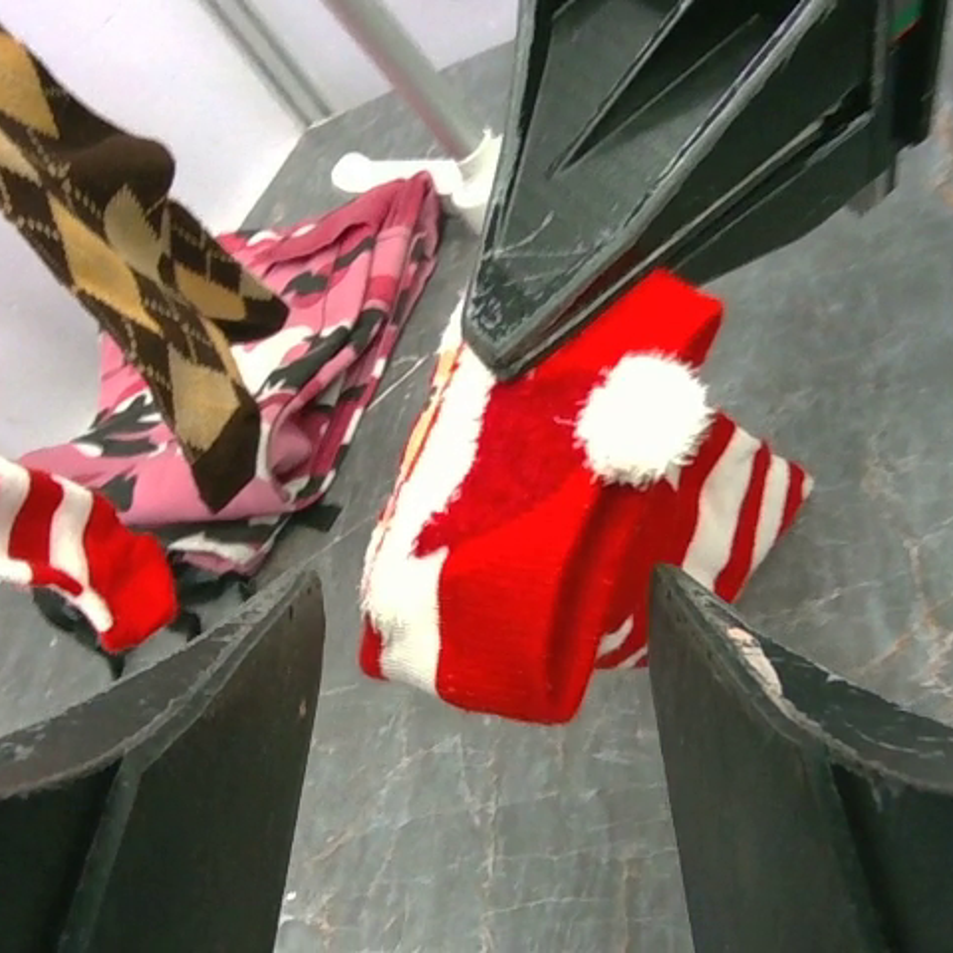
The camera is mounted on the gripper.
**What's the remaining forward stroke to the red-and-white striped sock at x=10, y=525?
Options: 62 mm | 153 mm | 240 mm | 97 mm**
62 mm

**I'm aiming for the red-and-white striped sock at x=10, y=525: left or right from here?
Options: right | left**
left

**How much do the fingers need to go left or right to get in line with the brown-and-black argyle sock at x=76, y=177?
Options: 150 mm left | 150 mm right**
150 mm left

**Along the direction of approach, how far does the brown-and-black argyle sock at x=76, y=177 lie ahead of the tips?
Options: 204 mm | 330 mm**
204 mm

